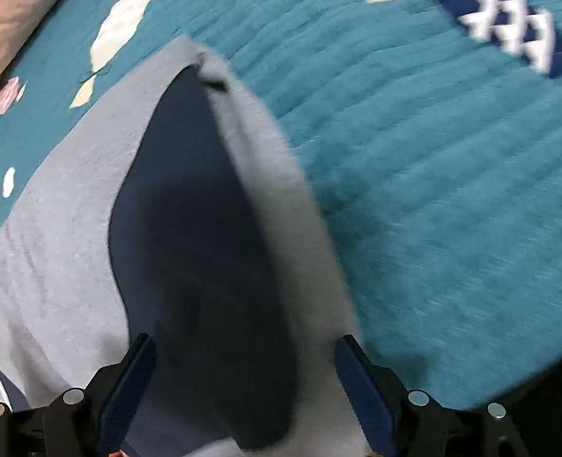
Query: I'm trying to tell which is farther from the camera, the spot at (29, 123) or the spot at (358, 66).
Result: spot at (29, 123)
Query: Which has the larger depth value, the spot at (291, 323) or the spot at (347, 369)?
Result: spot at (291, 323)
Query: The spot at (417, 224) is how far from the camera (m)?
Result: 0.133
